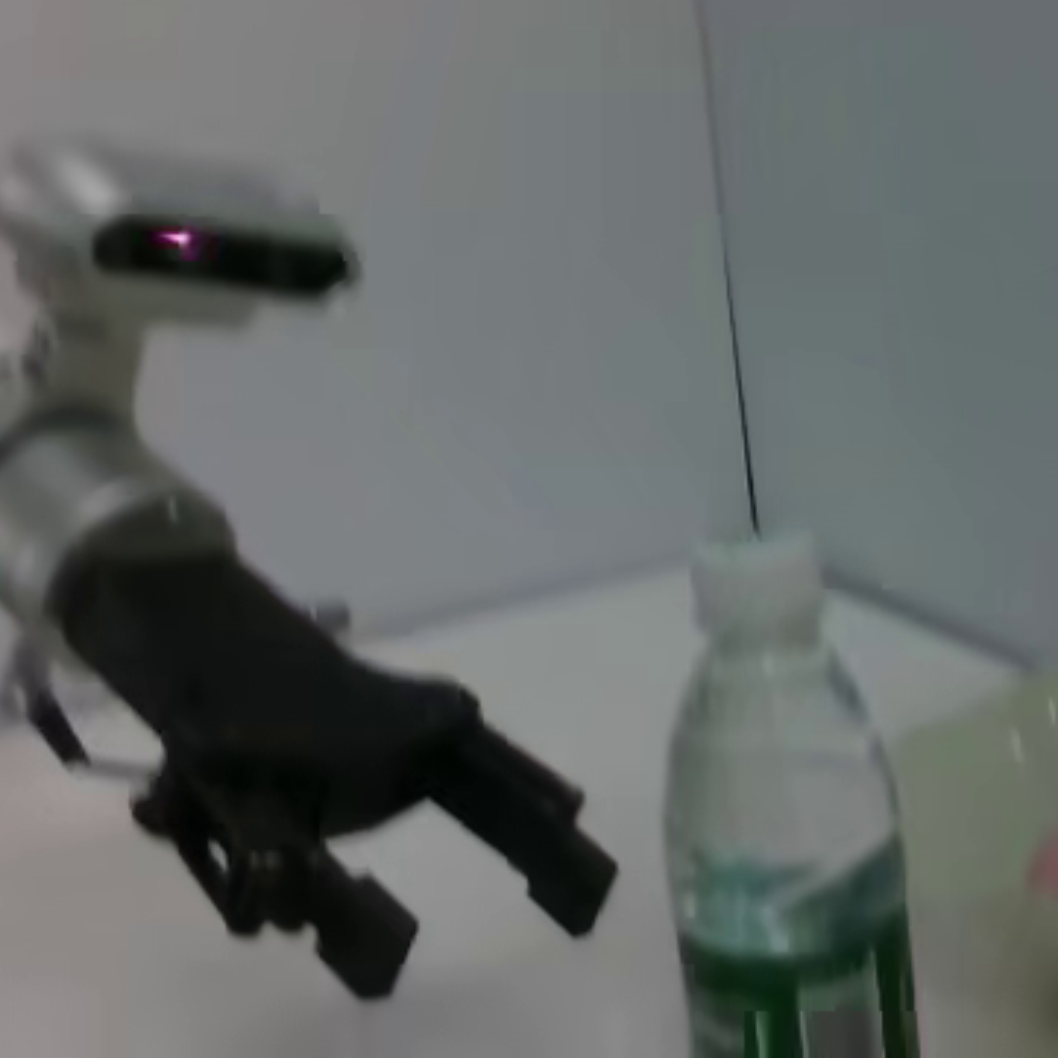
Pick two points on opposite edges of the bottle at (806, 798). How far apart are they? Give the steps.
Actual size ≈ 5.7 cm
Endpoints: (664, 810), (895, 792)
Size in pixels = sqrt((895 - 664)^2 + (810 - 792)^2) = 232 px
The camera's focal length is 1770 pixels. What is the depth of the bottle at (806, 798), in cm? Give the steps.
Distance from the camera = focal length * actual size / size in pixels = 1770 * 5.7 / 232 = 43.5 cm
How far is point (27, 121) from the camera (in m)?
0.85
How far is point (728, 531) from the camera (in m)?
1.05
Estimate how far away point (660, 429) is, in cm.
102.5
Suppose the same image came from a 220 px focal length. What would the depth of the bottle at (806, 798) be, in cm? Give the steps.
Distance from the camera = focal length * actual size / size in pixels = 220 * 5.7 / 232 = 5.4 cm
